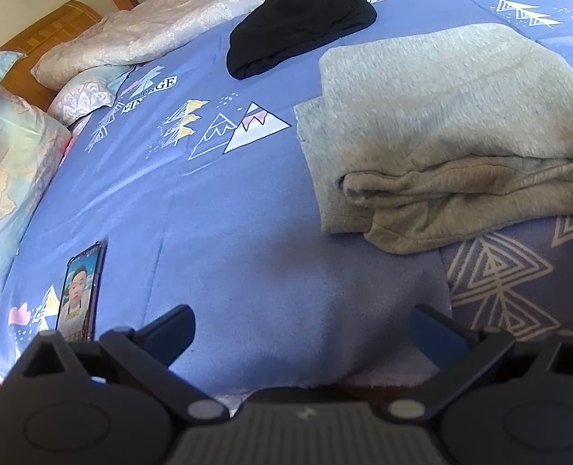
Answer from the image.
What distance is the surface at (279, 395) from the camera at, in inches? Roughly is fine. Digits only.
8
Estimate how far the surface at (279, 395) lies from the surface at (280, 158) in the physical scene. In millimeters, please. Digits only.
232
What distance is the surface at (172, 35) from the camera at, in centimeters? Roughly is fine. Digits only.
86
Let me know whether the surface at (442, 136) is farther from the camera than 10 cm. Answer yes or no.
Yes.
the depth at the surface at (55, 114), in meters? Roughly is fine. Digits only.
0.84
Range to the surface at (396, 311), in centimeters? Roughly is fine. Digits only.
20
